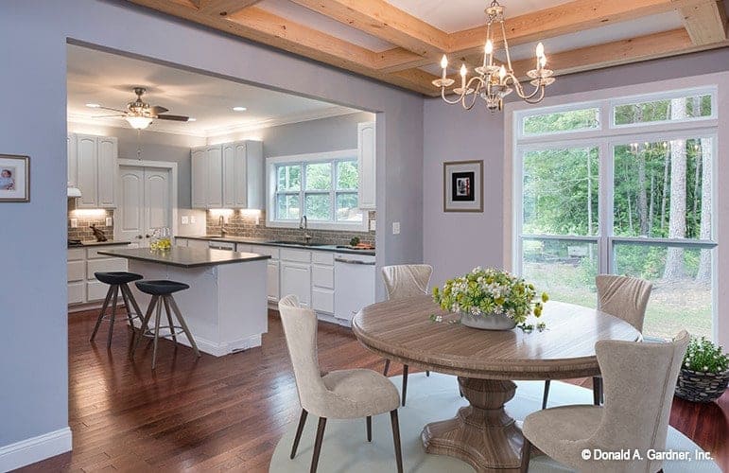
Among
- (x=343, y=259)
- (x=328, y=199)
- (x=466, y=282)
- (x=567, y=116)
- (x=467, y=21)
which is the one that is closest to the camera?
(x=466, y=282)

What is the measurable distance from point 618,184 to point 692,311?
115cm

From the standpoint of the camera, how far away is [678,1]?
112 inches

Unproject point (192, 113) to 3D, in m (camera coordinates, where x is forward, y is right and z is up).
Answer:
(6.82, -2.30, 1.64)

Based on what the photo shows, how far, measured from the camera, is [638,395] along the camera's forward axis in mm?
1780

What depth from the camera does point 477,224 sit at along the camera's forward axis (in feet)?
16.5

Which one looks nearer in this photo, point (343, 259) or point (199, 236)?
point (343, 259)

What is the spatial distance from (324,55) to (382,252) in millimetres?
1953

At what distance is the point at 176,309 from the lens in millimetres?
4566

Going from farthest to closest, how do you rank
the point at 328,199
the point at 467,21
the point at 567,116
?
the point at 328,199, the point at 567,116, the point at 467,21

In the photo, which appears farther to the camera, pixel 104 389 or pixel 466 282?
pixel 104 389

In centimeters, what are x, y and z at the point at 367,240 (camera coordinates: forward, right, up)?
(625, 3, -5)

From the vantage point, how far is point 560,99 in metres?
4.51

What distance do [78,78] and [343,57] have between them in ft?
9.27

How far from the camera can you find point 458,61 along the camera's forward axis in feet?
13.6

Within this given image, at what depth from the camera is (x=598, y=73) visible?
14.1 feet

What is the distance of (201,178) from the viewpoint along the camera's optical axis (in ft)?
26.2

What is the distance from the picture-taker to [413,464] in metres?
2.63

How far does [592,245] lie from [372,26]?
105 inches

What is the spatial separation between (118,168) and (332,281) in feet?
12.5

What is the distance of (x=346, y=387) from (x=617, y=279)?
2046 millimetres

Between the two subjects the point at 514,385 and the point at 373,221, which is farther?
the point at 373,221

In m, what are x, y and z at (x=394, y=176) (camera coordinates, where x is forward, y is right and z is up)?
(5.07, 0.30, 0.60)
